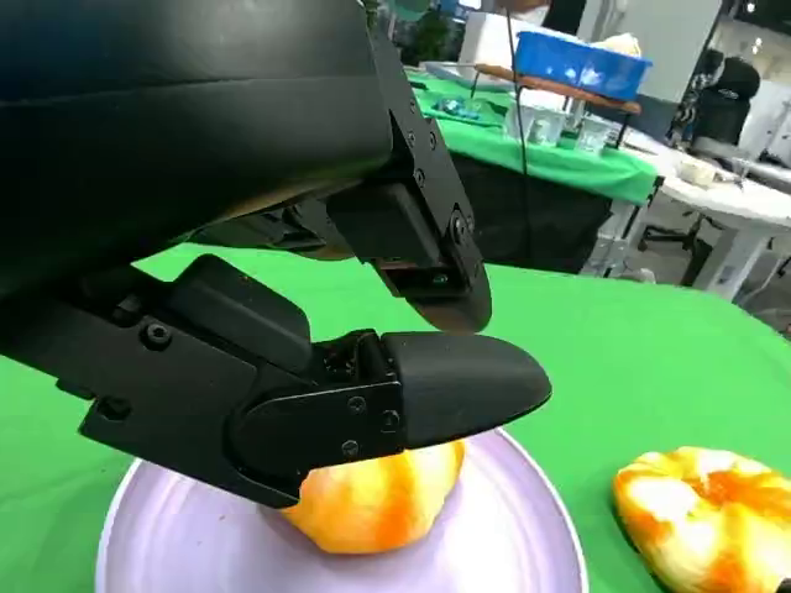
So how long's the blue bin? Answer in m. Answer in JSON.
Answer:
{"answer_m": 0.234}
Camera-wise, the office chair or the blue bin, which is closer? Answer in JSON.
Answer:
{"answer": "blue bin"}
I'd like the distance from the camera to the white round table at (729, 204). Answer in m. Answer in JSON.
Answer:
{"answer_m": 0.938}
